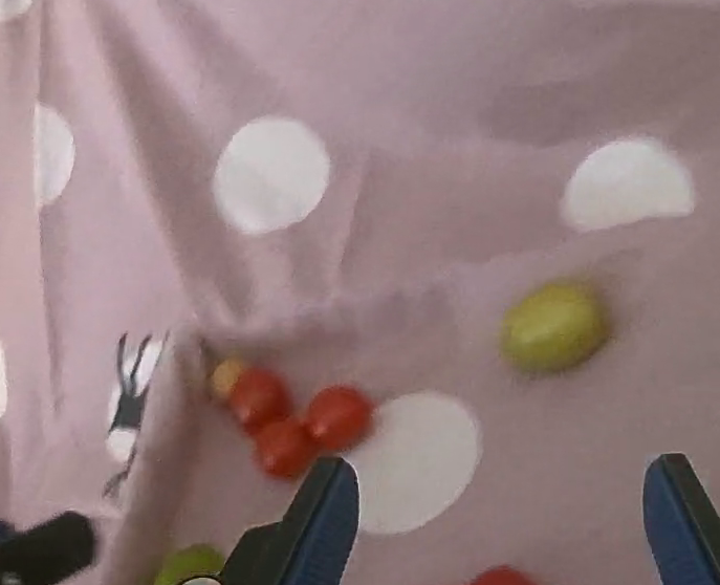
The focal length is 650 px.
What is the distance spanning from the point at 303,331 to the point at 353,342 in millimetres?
27

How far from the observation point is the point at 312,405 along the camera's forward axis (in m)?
0.284

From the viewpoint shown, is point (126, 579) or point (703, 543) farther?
point (126, 579)

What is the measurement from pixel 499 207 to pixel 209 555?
21.8 cm

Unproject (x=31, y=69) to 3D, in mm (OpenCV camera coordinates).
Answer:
(-237, -151, 394)

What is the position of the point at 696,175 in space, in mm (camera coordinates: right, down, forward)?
(168, -61, 292)

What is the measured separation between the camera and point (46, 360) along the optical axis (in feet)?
1.306

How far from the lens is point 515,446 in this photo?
248mm

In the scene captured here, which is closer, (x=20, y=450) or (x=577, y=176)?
(x=577, y=176)

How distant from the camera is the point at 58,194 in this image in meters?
0.394

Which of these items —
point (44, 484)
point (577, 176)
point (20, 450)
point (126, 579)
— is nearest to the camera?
point (126, 579)

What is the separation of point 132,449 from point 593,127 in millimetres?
301

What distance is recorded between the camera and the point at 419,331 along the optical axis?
1.001ft

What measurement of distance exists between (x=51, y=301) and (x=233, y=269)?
14.9cm

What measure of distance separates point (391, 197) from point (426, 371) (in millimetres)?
98

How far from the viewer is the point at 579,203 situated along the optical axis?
31.3 cm

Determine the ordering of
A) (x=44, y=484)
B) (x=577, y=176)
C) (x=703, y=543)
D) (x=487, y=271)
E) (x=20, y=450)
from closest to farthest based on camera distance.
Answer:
(x=703, y=543) < (x=487, y=271) < (x=577, y=176) < (x=44, y=484) < (x=20, y=450)

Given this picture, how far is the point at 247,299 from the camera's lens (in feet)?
1.105

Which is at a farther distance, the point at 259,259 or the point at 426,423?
the point at 259,259

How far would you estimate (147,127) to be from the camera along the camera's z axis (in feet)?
1.189

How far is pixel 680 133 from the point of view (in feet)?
0.952

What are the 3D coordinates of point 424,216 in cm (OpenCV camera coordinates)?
(3.3, -3.9, 33.0)

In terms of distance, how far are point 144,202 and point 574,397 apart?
257 mm
